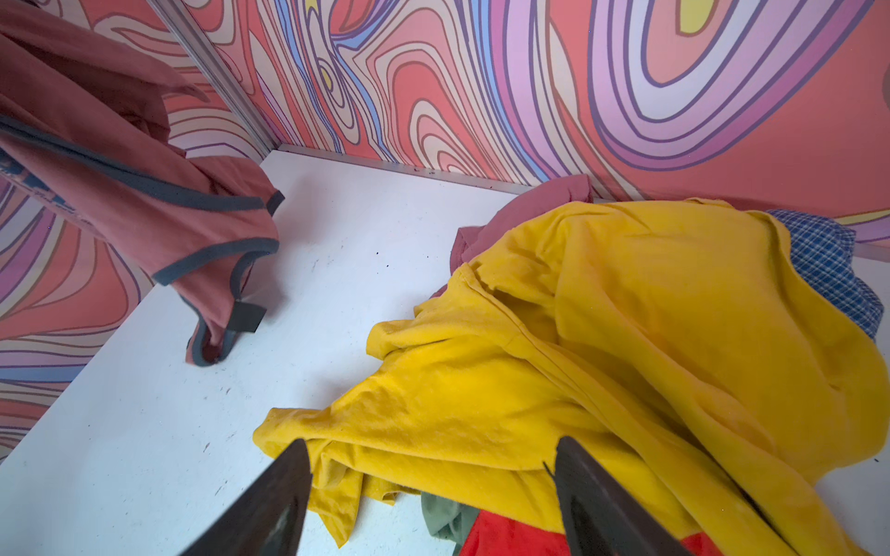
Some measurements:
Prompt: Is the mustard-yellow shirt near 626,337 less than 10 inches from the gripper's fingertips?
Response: yes

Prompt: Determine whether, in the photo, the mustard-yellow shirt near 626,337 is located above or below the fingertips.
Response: above

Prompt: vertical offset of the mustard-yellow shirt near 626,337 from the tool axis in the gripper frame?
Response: down 1.2 inches

